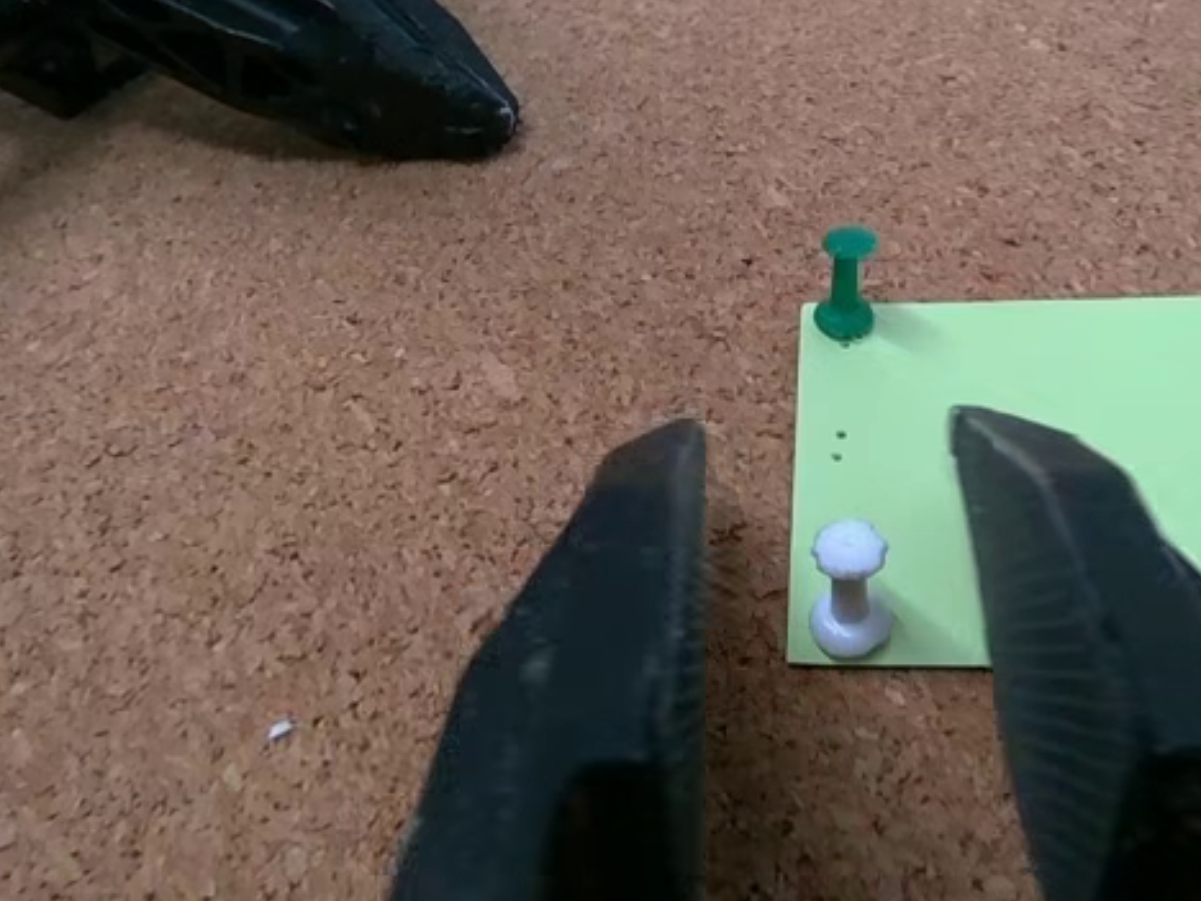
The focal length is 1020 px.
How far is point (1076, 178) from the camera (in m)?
0.15
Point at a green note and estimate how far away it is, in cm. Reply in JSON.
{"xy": [1161, 468], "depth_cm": 11.1}
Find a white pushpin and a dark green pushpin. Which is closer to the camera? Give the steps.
White pushpin: pixel (853, 586), depth ≈ 9.2 cm
Dark green pushpin: pixel (845, 278), depth ≈ 12.4 cm
Compare the depths: 9.2 < 12.4
Closer to the camera: white pushpin
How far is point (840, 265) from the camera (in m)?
0.12
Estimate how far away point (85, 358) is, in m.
0.14
